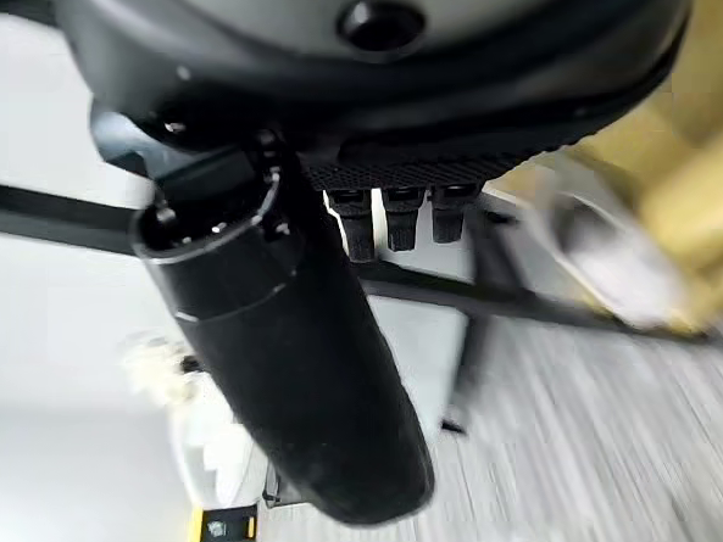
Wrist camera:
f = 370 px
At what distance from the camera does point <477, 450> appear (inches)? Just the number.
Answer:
36.4
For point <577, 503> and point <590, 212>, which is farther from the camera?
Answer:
point <577, 503>
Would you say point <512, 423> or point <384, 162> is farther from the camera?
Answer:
point <512, 423>
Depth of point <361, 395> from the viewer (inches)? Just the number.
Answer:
3.1
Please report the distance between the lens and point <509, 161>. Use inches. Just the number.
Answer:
3.0
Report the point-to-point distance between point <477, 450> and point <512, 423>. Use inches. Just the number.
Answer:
5.4
